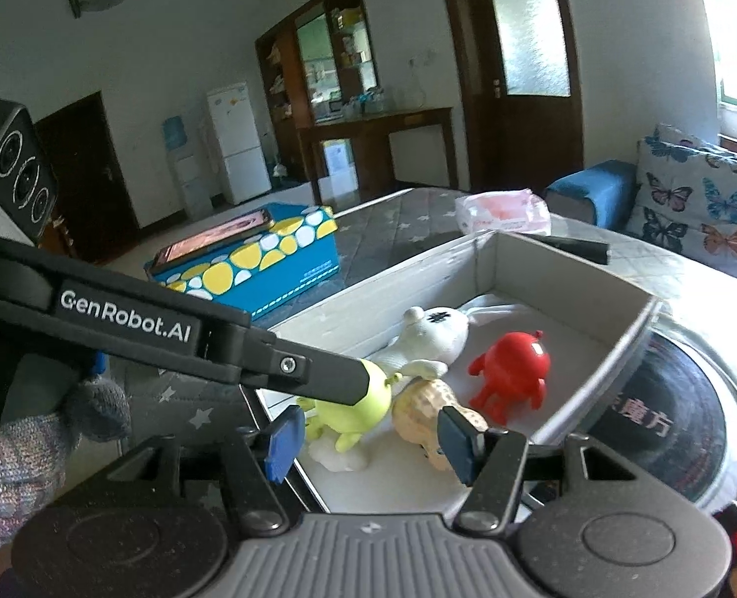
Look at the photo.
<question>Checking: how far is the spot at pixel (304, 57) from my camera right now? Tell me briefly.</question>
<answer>Roughly 371.3 centimetres.</answer>
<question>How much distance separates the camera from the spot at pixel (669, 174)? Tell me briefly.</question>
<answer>Depth: 104.2 centimetres.</answer>
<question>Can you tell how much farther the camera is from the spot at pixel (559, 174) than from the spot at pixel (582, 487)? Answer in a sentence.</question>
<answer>Depth difference is 191.2 centimetres.</answer>
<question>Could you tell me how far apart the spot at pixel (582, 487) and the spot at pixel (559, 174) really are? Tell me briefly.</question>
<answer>Looks like 236.8 centimetres.</answer>
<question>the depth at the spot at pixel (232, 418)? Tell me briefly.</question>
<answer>About 29.2 centimetres.</answer>
